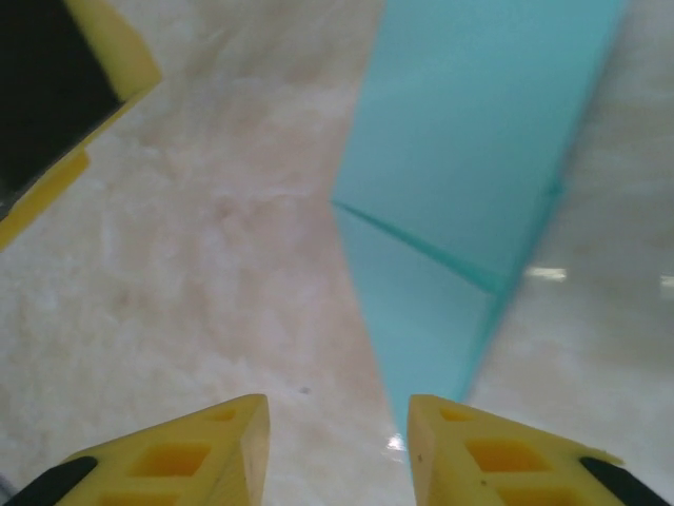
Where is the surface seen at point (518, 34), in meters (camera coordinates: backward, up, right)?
(-0.157, 0.086, 0.070)

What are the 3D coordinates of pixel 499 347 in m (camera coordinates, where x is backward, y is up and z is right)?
(-0.157, -0.034, 0.062)

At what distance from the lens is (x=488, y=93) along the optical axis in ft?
0.534

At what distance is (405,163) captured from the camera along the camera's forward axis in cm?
18.0

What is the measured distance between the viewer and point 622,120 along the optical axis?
14.0cm

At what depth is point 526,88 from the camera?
156 mm

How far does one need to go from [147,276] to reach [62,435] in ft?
0.529

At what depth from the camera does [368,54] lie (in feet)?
0.626

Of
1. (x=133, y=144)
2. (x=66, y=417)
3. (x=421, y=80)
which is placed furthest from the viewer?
(x=66, y=417)

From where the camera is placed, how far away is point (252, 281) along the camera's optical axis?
0.223 m

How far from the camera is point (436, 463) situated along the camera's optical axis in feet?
0.227

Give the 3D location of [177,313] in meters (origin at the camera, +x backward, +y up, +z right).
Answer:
(-0.253, -0.034, -0.098)

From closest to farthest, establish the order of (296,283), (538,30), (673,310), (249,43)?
1. (673,310)
2. (538,30)
3. (296,283)
4. (249,43)

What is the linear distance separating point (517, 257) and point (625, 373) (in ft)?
0.168

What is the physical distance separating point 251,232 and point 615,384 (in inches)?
6.86

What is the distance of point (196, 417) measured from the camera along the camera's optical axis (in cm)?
7.8

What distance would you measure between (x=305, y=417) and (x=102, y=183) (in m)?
0.227

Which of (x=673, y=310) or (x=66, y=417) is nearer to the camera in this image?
(x=673, y=310)

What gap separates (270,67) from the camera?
221mm

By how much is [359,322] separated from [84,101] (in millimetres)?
138

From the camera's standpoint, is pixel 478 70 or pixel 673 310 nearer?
pixel 673 310

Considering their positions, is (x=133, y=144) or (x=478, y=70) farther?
(x=133, y=144)

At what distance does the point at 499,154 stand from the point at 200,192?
6.62 inches
